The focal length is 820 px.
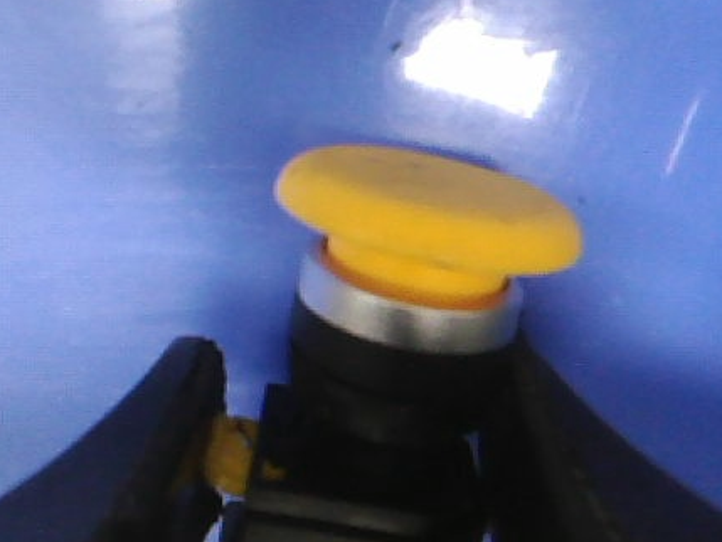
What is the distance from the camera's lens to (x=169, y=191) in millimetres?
127

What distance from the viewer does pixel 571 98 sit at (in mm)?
124

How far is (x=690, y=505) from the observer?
0.084m

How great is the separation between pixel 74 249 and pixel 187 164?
0.023 metres

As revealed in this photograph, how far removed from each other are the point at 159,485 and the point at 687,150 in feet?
0.299

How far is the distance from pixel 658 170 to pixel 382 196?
4.9 centimetres

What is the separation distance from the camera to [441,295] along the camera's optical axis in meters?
0.109

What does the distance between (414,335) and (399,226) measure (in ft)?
0.047

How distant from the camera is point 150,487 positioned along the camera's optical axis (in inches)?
3.34

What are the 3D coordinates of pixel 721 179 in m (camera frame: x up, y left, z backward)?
(0.014, -0.056, -0.128)

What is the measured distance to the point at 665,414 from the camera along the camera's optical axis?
13.9cm

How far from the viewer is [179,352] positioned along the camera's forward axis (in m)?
0.116

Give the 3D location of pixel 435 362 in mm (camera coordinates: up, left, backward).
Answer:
(-12, -10, -107)

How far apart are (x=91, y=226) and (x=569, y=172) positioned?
0.075 meters

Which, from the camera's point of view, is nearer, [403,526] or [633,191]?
[403,526]

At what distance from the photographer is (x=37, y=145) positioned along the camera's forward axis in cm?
12.5

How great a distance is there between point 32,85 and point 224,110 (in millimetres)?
28

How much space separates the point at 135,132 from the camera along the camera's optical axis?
12.5 centimetres

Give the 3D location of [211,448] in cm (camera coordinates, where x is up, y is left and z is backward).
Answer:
(-2.4, 2.0, -11.4)

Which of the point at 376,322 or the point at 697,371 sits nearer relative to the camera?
the point at 376,322

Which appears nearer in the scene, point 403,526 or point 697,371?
point 403,526
